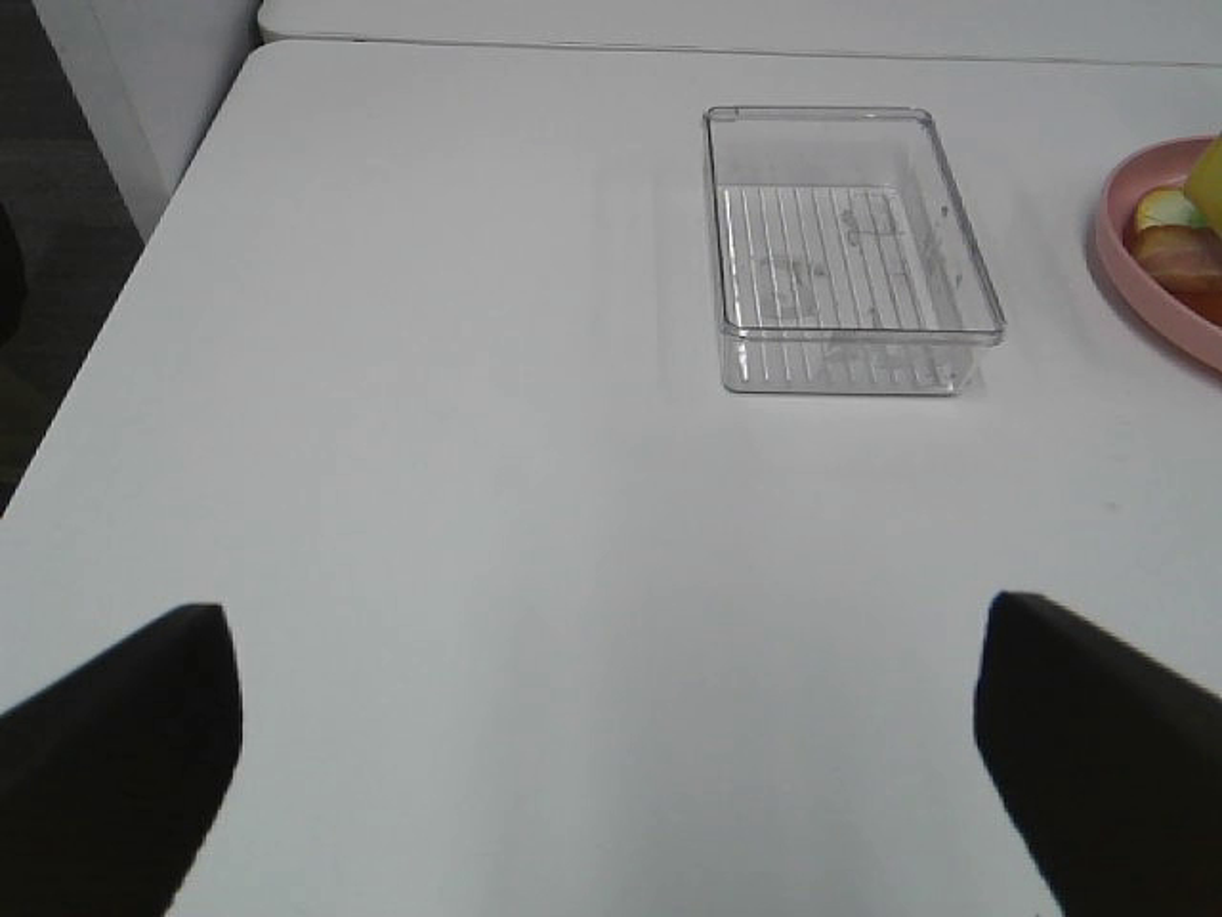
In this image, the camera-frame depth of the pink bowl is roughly 57.5 centimeters.
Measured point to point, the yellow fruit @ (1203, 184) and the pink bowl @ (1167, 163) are 6.7 centimeters apart.
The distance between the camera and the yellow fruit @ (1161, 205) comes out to 54.5 centimeters.
